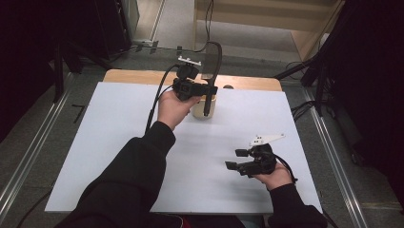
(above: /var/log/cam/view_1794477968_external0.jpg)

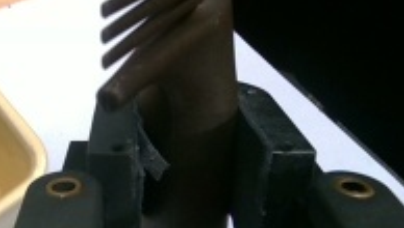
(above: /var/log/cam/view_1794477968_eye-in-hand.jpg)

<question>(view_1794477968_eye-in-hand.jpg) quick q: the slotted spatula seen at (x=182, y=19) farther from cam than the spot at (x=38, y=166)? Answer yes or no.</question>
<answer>no</answer>
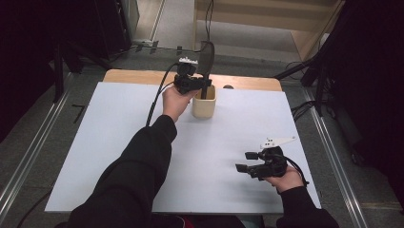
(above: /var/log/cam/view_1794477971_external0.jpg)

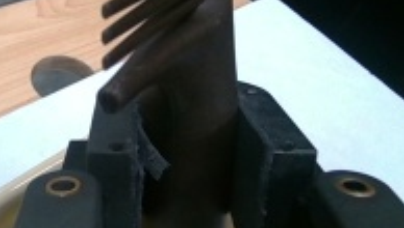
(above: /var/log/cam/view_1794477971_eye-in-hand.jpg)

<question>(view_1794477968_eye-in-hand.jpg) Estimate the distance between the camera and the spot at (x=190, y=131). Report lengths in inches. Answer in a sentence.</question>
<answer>That's 3.5 inches.</answer>
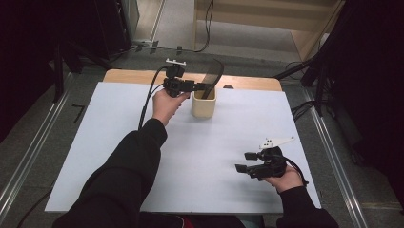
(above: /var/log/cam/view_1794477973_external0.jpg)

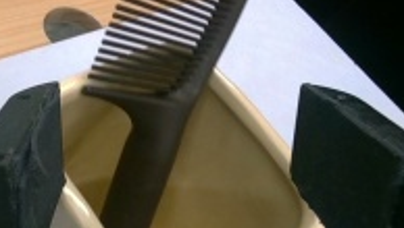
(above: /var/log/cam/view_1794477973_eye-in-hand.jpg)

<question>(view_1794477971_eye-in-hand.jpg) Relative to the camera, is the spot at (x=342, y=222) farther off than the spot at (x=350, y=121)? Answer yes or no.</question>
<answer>no</answer>
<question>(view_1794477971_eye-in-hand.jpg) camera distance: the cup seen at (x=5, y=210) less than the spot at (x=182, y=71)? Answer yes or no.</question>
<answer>no</answer>
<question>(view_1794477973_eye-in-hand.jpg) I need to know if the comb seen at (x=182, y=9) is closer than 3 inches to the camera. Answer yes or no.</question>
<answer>no</answer>
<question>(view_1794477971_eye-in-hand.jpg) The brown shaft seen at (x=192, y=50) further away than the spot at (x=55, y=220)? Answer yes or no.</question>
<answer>yes</answer>
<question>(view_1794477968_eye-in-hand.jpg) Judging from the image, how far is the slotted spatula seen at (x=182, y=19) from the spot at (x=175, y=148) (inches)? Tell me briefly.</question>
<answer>Around 1.0 inches, point to point.</answer>
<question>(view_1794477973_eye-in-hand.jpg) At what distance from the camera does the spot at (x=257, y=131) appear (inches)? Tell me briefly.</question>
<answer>Depth: 6.4 inches.</answer>
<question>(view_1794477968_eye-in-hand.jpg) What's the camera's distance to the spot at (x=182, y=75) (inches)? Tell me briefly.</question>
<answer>About 3.3 inches.</answer>
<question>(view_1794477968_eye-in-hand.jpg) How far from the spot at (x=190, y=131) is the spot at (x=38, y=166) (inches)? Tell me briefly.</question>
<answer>Looks like 4.2 inches.</answer>
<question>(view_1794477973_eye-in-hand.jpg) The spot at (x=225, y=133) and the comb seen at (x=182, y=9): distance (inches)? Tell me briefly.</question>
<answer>About 2.0 inches, straight-line.</answer>
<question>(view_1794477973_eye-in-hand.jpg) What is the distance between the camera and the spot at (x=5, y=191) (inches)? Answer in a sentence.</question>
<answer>It's about 2.6 inches away.</answer>
